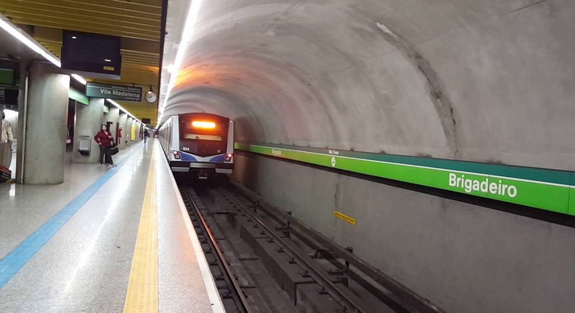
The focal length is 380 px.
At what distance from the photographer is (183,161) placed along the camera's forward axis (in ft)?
42.7

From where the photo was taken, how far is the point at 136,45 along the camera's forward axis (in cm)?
641

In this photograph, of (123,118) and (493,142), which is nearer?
(493,142)

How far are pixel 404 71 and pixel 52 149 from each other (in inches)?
285

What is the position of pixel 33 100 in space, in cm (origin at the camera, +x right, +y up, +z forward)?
(-516, 113, 779)

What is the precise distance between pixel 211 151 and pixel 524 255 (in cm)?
1090

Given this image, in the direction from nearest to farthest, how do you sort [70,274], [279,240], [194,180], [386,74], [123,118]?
[70,274], [386,74], [279,240], [194,180], [123,118]

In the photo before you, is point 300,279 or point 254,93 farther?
point 254,93

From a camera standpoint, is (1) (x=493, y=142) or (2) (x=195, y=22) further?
(2) (x=195, y=22)

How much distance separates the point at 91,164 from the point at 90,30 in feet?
31.5

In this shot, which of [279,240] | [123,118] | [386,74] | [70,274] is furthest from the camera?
[123,118]

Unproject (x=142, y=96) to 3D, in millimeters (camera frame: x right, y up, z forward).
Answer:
(-5284, 2185, 14000)

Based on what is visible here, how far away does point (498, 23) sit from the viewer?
135 inches

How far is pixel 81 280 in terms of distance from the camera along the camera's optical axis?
3.22 metres

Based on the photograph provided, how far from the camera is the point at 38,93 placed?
779 cm

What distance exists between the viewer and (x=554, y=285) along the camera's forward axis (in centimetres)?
341

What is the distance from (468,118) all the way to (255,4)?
2.97 metres

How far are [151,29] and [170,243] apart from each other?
2.86 metres

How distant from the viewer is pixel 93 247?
13.5 ft

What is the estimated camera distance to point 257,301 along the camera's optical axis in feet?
19.0

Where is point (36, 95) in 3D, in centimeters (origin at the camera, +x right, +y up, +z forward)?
(-510, 124, 778)

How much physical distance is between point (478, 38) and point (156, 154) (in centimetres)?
2061

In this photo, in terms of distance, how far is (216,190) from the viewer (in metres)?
15.4
